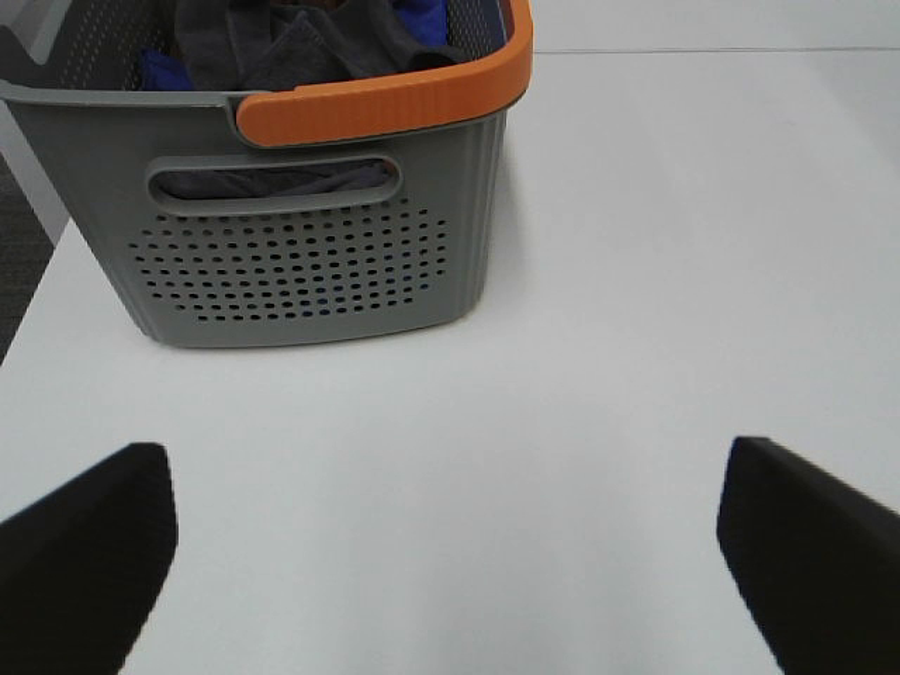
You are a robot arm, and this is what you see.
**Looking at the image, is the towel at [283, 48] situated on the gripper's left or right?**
left

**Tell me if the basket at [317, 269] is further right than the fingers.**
No.

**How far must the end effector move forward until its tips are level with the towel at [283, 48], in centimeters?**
38.8

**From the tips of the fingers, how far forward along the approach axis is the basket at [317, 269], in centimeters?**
27.2

